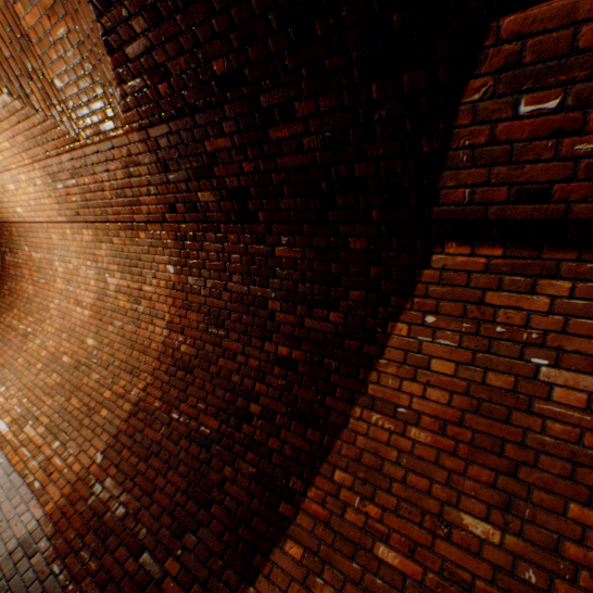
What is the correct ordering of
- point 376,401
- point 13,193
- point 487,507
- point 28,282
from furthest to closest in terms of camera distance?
point 28,282 → point 13,193 → point 376,401 → point 487,507

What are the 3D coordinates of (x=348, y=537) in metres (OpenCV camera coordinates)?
(0.33, 1.57, 2.19)

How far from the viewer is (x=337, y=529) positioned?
2.24 meters

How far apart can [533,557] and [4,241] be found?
10154 mm

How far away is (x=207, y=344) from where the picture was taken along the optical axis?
351 centimetres

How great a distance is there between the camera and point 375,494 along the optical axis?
2.24m

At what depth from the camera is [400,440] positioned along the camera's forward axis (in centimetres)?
228

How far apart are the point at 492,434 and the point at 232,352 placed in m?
2.18

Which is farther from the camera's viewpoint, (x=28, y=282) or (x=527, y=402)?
(x=28, y=282)

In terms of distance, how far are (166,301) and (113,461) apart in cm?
176

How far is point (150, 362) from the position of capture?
13.0 feet

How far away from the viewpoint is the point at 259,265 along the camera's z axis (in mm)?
3059

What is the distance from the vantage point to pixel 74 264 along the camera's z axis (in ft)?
18.1

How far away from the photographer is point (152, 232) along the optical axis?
394 cm

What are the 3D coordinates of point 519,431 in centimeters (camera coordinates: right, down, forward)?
(124, 76, 194)

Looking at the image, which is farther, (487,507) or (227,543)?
(227,543)

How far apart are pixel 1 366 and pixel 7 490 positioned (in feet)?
10.0

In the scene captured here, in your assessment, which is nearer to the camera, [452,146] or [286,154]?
[452,146]

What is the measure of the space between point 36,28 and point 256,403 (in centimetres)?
385

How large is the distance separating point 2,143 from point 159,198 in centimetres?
331

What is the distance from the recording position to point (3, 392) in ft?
16.5

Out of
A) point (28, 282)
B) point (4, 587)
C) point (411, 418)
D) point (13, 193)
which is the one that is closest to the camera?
point (411, 418)

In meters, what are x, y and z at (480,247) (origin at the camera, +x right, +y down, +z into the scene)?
(1.01, -0.27, 1.98)
